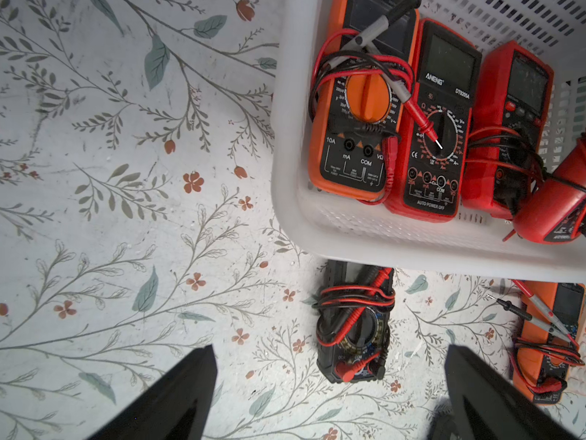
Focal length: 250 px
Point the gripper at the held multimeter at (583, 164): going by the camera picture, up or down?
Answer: up
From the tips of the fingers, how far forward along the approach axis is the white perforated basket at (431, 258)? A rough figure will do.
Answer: 0.08 m
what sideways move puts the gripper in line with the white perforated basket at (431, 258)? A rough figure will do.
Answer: right by 0.07 m
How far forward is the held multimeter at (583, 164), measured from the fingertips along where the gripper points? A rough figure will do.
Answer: 0.13 m
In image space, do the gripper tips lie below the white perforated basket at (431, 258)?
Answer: yes
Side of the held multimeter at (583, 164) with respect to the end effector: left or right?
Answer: right
